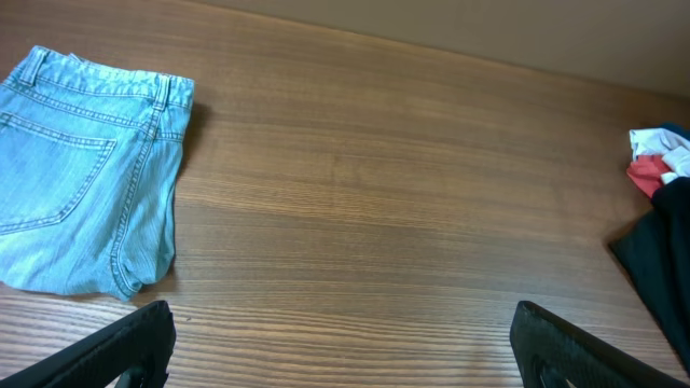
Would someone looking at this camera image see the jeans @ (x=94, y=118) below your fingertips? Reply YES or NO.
NO

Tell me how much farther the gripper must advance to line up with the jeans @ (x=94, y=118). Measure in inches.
around 13.1 inches

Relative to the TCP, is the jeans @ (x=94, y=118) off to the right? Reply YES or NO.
NO

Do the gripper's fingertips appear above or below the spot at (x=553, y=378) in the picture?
above

